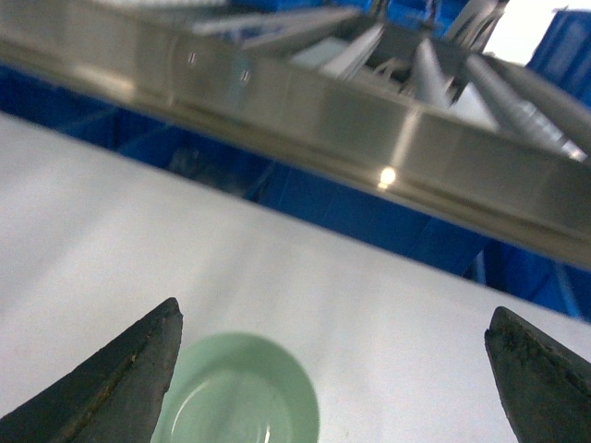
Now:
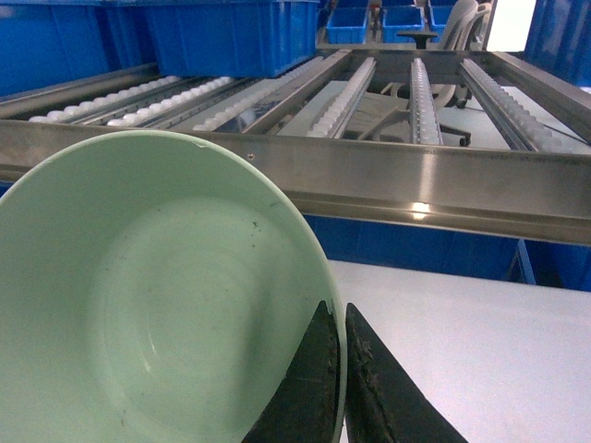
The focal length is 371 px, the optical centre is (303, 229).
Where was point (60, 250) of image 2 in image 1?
out of view
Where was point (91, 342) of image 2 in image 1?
out of view
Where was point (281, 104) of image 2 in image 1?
[278, 38]
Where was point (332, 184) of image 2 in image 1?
[328, 133]
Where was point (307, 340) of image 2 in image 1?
on the gripper
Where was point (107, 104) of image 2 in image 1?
out of view
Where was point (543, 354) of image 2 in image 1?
hidden
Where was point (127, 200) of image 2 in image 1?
out of view
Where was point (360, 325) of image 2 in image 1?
on the gripper
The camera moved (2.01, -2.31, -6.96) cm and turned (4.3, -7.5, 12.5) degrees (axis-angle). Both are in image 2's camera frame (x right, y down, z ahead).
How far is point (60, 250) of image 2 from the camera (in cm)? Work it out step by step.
In image 1: out of view, so can't triangulate
Estimated depth ≈ 13.1 cm
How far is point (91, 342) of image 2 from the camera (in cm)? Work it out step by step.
In image 1: out of view, so can't triangulate
Estimated depth ≈ 14.1 cm
